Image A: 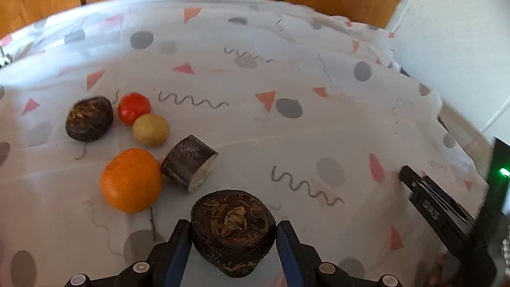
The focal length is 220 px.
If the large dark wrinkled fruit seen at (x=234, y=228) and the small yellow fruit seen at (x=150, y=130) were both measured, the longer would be the large dark wrinkled fruit.
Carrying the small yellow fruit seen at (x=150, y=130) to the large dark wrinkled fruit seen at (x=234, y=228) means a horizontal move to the right in the frame.
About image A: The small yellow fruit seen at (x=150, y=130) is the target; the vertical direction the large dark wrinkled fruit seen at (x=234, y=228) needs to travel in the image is up.
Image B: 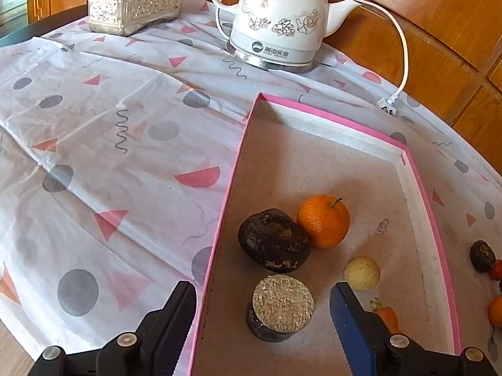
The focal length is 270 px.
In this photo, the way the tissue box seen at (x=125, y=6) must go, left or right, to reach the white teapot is right.
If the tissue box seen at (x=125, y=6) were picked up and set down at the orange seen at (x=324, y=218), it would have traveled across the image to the right.
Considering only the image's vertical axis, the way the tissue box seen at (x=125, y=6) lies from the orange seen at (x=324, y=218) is up.
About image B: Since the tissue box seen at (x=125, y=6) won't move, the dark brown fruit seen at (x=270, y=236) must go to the left in the image to meet it.
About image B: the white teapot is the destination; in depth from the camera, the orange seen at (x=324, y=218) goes farther
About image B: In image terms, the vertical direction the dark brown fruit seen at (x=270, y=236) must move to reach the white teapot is up.
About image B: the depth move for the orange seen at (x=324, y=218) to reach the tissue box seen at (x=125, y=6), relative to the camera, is farther
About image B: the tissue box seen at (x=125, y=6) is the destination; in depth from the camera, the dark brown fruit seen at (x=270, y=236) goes farther
